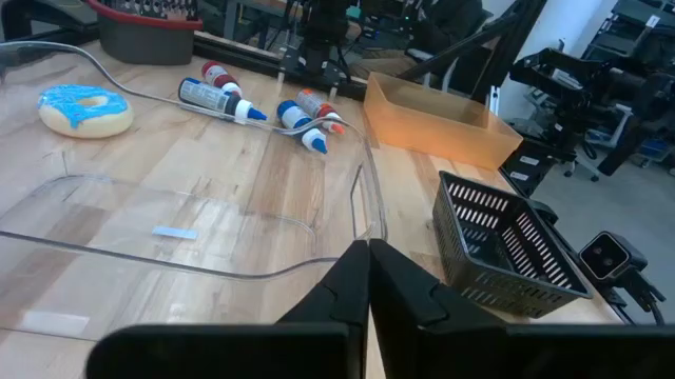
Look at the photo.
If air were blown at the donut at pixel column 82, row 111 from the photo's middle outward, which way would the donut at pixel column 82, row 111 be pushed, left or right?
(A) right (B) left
B
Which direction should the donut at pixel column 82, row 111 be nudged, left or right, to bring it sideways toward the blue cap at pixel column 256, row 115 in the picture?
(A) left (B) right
B
